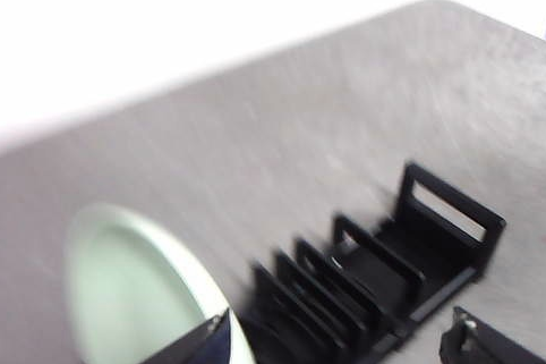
Question: By how much should the gripper move forward to bring its tips level with the green plate at (x=142, y=290)? No need to be exact. Use a full sentence.
Answer: Along the gripper's pointing direction, the green plate at (x=142, y=290) lies ahead of the fingertips by 8 inches.

Question: How far must the arm move sideways so the gripper is aligned with the green plate at (x=142, y=290)? No need to be exact. Use a full sentence.
Answer: The off-center distance of the green plate at (x=142, y=290) from the gripper centerline is 5 inches to the left.

